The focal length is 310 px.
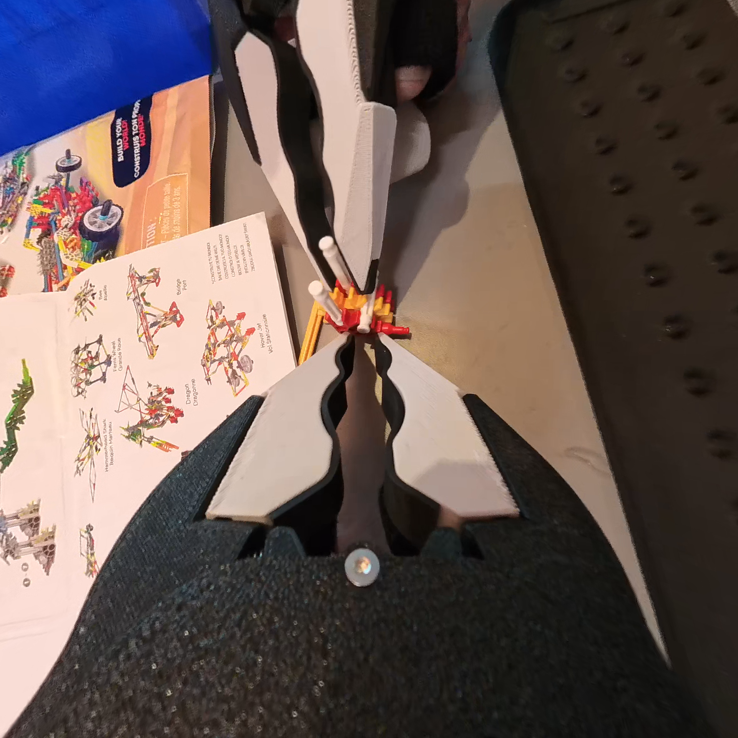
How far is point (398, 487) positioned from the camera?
69mm

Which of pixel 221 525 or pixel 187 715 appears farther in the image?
pixel 221 525

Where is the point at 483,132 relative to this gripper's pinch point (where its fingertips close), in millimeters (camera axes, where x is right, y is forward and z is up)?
(63, 20, 116)

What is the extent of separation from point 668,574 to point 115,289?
0.282 m

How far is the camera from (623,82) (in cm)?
14.1

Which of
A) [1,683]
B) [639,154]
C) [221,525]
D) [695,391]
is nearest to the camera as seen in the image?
[221,525]

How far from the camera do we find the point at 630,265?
0.407 ft

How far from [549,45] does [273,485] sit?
234 millimetres

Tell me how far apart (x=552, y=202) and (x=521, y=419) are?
0.102 meters

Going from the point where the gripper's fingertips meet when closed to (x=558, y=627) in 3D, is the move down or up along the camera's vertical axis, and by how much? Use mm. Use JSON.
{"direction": "down", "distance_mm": 53}

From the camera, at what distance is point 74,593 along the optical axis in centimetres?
15.6

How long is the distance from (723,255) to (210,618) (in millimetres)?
191

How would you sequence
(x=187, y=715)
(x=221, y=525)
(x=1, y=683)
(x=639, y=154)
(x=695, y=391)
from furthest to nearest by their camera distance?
(x=1, y=683) → (x=639, y=154) → (x=695, y=391) → (x=221, y=525) → (x=187, y=715)

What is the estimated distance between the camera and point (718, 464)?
104 mm

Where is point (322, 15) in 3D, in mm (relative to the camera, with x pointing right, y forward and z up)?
(-14, 94, 107)

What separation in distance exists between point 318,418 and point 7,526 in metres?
0.214

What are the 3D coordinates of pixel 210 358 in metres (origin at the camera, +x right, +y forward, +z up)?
(-0.081, 0.157, 0.005)

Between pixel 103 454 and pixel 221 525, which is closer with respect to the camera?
pixel 221 525

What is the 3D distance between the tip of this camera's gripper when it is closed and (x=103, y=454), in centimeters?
14.9

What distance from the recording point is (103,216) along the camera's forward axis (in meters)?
0.210

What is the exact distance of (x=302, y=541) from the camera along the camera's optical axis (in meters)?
0.072

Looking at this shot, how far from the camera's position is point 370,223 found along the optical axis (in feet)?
0.382

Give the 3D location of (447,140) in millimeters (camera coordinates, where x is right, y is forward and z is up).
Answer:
(44, 175, 129)

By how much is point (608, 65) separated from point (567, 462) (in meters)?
0.184

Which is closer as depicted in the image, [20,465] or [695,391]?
[695,391]

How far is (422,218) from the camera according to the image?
0.552 feet

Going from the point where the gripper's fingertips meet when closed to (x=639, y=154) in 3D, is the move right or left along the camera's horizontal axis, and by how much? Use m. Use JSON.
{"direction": "right", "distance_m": 0.116}
